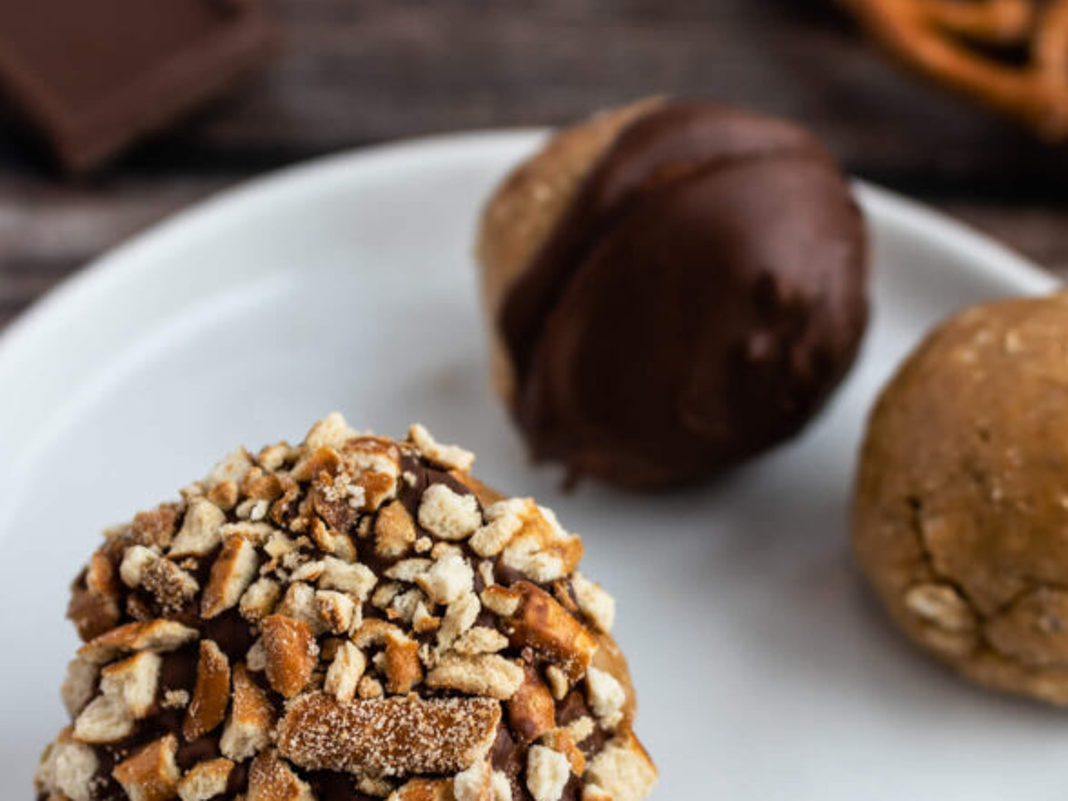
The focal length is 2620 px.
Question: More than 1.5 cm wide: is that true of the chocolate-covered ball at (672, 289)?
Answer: yes

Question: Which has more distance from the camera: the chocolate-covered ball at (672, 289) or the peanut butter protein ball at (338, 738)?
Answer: the chocolate-covered ball

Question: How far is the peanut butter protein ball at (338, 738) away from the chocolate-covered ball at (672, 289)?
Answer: 4.9 cm

